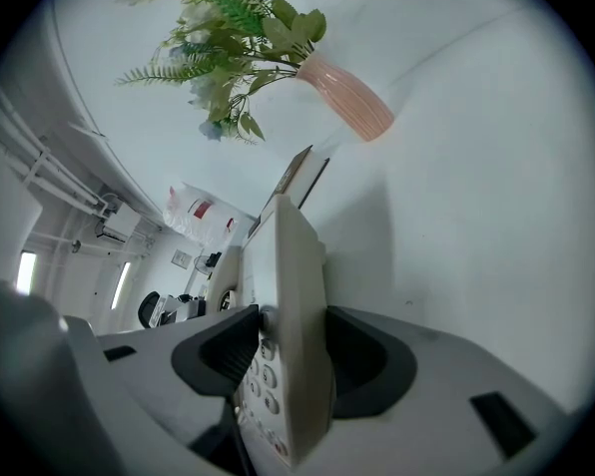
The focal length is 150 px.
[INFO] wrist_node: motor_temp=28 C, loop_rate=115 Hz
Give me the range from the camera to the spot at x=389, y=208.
roughly 11.9 centimetres
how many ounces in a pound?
There are 16 ounces in a pound.
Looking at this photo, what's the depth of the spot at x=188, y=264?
roughly 422.5 centimetres
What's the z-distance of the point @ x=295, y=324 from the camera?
roughly 8.9 centimetres
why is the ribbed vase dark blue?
It's not blue, it's pink.
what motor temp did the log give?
The log gives a motor temp of 28 C.
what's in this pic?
A gripper with dark pads holds a pale device with round buttons over a white surface, with a pink vase of greenery and flowers nearby.
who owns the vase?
Can't tell from the photo.
